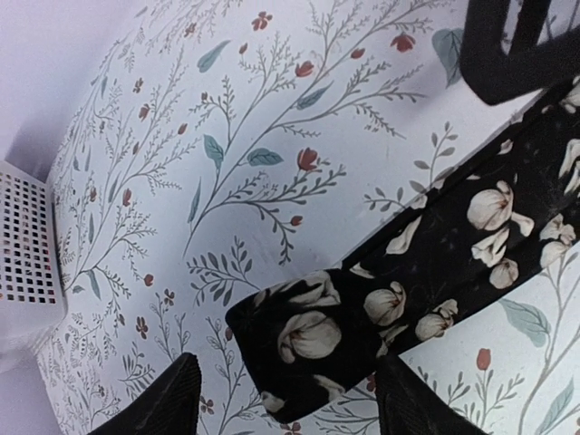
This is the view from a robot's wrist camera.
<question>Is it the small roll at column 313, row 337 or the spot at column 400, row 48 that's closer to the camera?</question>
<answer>The small roll at column 313, row 337.</answer>
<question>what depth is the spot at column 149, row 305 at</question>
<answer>Approximately 20.3 cm.</answer>
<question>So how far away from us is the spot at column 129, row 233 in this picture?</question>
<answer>Approximately 22.6 cm.</answer>
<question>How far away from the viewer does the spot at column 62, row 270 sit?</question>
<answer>Approximately 30.7 cm.</answer>
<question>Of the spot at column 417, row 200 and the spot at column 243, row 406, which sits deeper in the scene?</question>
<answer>The spot at column 243, row 406.</answer>
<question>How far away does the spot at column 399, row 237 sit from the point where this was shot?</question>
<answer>Approximately 11.5 cm.</answer>
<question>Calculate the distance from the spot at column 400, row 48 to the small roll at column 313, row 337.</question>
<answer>Approximately 13.5 cm.</answer>
